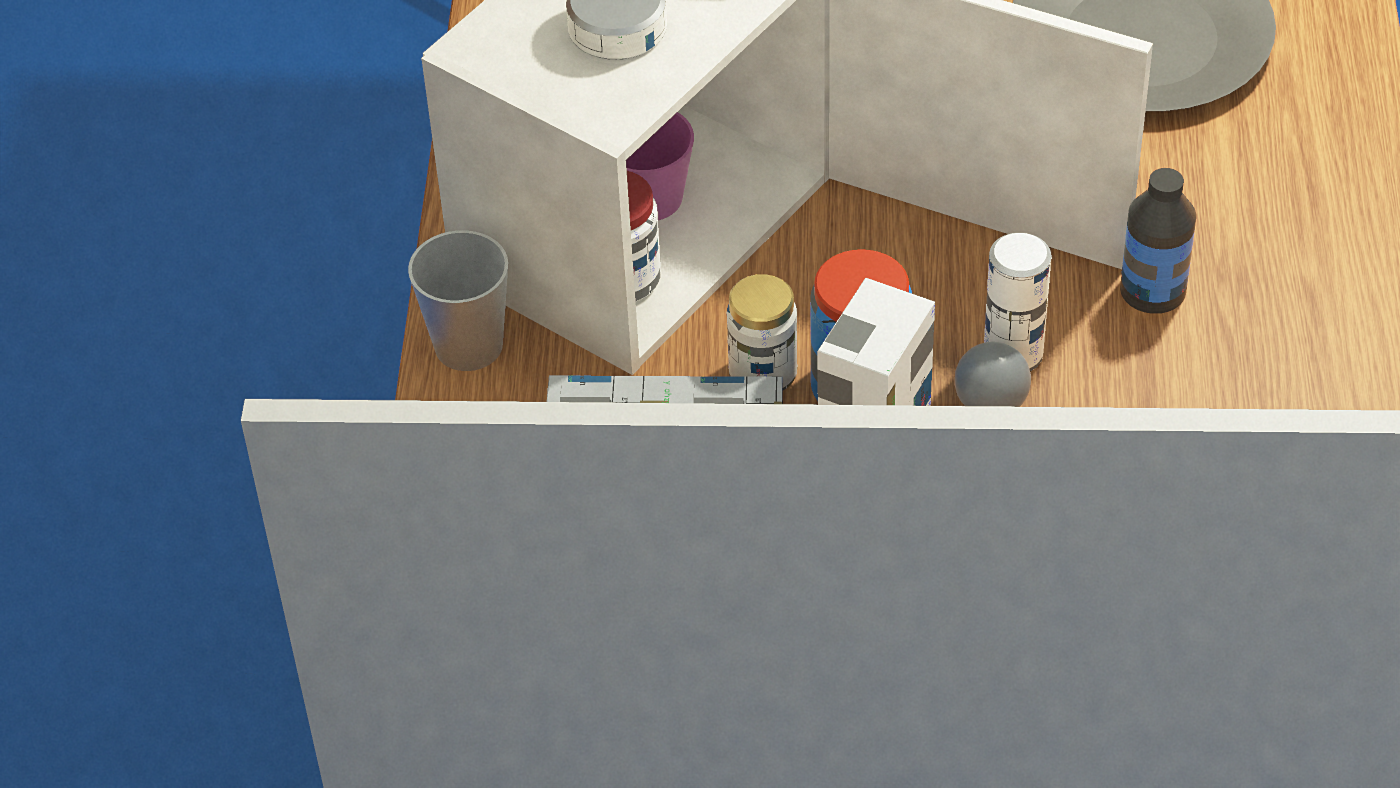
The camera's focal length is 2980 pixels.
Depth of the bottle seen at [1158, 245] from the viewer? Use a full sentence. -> The camera is separated from the bottle seen at [1158, 245] by 8.6 feet.
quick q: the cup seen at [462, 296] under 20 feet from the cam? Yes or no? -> yes
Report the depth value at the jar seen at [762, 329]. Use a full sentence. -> The jar seen at [762, 329] is at a depth of 8.4 feet.
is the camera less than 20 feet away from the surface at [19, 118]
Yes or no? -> yes
